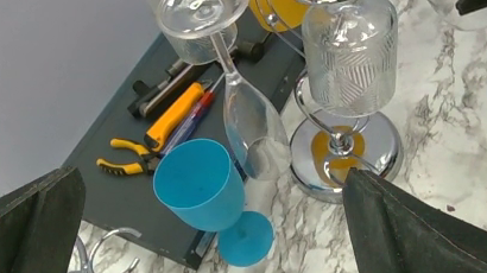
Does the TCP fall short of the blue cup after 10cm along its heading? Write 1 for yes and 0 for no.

1

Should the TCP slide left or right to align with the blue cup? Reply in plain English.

Relative to my fingers, the blue cup is on my left.

